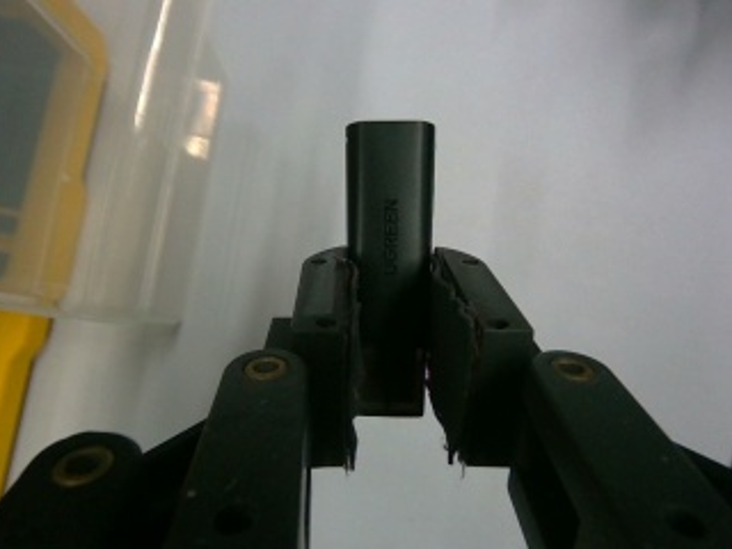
Operator: From the camera's point of view, how much farther is the point at column 378, row 449 than the small black adapter seen at column 390, row 193 in mm?
Robot: 130 millimetres
Operator: Give me the depth of the point at column 220, row 396. In mm, please.
Robot: 64 millimetres
Operator: What distance separates the point at column 74, row 371 from the camera in mm?
Robot: 227 millimetres
